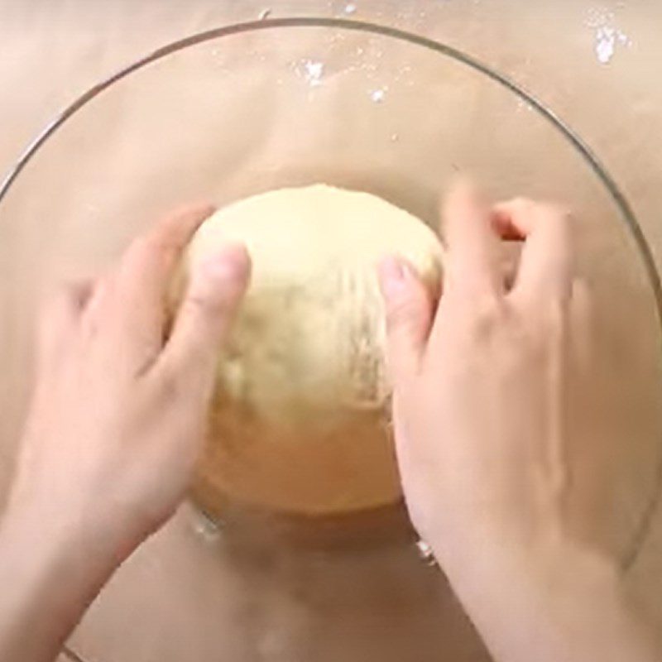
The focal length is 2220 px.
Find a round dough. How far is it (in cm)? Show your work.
Pixel: (309, 351)
Edge pixels: (289, 510), (328, 187)
Apparent size = √((328 − 289)² + (510 − 187)²) = 325 px
Physical size ≈ 14.5 cm
Depth = focal length × physical size / apparent size = 2220 × 14.5 / 325 = 99.0 cm
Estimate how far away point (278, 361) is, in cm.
98.3
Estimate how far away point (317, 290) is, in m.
0.984
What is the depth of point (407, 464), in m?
0.896
